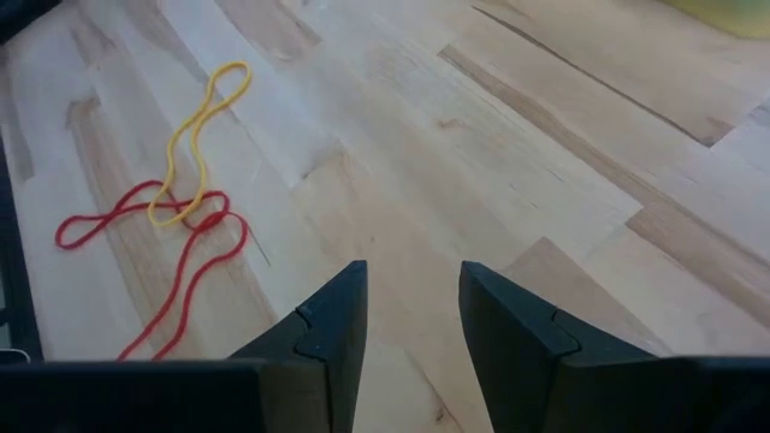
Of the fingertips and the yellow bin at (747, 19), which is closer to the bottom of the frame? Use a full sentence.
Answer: The fingertips are nearer the bottom of the frame than the yellow bin at (747, 19).
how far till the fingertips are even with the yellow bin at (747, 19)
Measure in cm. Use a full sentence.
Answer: For the fingertips to be even with the yellow bin, the arm must advance 14.0 centimeters.
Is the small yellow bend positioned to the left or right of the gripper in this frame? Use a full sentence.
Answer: Relative to the gripper, the small yellow bend is on the left.
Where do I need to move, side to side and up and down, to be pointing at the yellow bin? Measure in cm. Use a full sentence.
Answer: The planar move that aligns the end effector with the yellow bin is 18.6 centimeters to the right and 8.0 centimeters up.
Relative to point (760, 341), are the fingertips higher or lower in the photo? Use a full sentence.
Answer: In the photo, the fingertips appear higher than point (760, 341).
